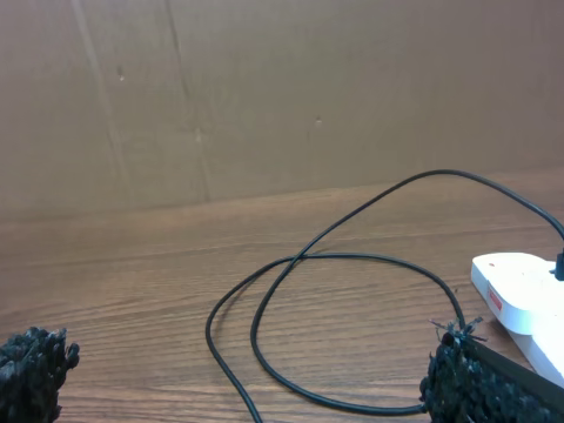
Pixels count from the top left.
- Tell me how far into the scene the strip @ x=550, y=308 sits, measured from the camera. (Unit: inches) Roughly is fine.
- Roughly 11 inches.
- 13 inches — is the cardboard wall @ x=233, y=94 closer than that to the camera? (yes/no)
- No.
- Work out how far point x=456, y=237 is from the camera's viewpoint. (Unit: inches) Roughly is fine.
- Somewhere near 18 inches.
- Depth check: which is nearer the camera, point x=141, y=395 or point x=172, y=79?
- Point x=141, y=395 is in front.
